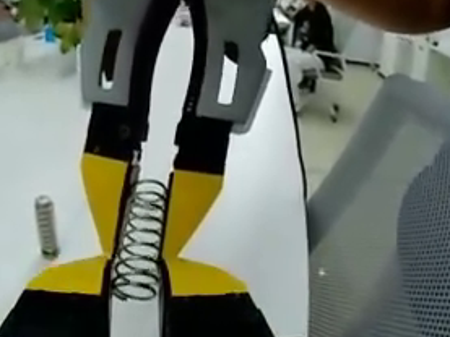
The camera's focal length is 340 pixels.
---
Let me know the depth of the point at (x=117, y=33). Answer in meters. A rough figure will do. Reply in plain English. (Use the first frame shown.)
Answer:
About 0.13 metres.
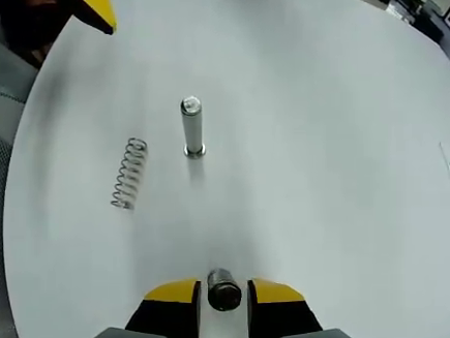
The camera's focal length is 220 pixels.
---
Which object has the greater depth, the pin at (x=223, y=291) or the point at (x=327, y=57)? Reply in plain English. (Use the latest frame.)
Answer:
It would be the point at (x=327, y=57).
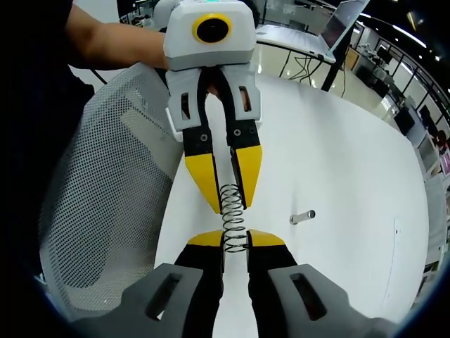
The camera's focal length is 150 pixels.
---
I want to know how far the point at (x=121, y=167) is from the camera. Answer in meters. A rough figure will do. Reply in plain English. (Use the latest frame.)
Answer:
Maybe 0.18 metres.
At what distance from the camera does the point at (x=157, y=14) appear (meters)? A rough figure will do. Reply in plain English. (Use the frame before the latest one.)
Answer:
0.24 metres.
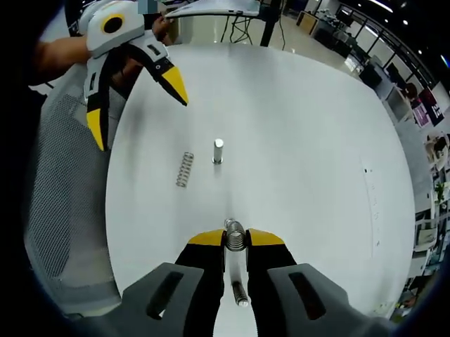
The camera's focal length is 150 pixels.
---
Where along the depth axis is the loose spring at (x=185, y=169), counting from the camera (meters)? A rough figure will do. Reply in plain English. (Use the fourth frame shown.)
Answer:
Close to 0.22 metres.
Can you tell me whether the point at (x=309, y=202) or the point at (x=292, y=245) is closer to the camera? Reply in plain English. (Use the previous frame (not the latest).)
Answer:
The point at (x=292, y=245) is closest.
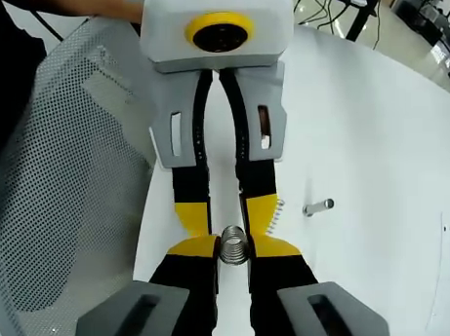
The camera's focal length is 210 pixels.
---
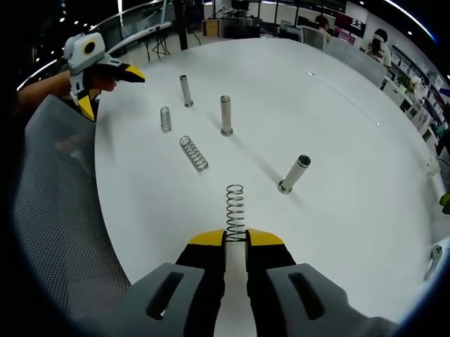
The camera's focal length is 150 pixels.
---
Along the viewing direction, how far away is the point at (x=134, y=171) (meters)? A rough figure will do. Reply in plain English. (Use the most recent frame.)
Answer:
Looks like 0.18 metres.
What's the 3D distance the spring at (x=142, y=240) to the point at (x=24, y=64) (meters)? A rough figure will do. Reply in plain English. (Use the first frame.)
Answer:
~0.94 metres
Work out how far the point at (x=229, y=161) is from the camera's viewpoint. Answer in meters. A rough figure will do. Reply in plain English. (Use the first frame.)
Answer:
0.45 metres or so.
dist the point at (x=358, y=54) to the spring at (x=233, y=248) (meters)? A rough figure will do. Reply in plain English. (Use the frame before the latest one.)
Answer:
Just about 0.53 metres.
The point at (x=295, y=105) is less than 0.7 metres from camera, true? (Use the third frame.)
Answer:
yes
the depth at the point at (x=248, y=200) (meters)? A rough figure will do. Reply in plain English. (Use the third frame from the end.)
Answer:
I'd estimate 0.22 metres.
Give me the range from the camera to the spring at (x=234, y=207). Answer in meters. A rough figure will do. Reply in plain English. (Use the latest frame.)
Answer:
Its depth is about 0.15 metres.
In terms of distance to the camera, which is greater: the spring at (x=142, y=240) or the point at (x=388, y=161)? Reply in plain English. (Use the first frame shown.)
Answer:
The point at (x=388, y=161) is more distant.
